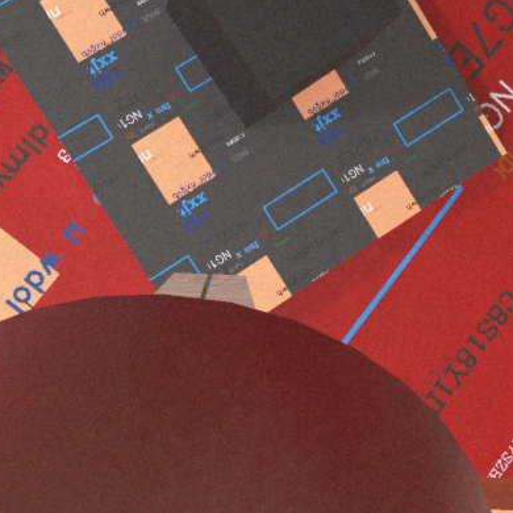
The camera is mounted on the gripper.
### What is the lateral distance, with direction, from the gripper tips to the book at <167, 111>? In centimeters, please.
Left by 2.5 cm

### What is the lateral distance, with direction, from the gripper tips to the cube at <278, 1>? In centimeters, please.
Right by 1.3 cm

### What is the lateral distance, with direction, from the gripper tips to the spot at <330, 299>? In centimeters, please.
Right by 3.3 cm

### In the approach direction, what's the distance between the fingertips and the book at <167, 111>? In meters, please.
About 0.150 m

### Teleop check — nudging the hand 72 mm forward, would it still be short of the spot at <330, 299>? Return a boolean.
True

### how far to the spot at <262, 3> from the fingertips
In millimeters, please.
About 125 mm

